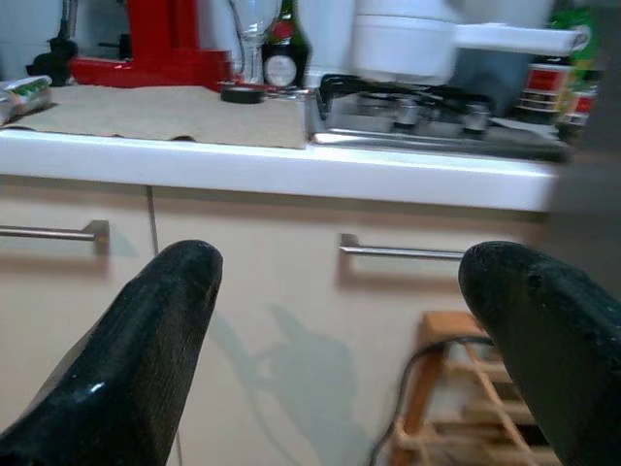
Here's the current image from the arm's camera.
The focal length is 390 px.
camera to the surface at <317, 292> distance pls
Roughly 43 centimetres from the viewpoint.
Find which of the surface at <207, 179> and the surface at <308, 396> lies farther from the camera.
It would be the surface at <308, 396>.
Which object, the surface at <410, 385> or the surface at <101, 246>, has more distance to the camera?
The surface at <410, 385> is the more distant one.
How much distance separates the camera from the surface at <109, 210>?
The surface at <109, 210> sits about 39 centimetres away.
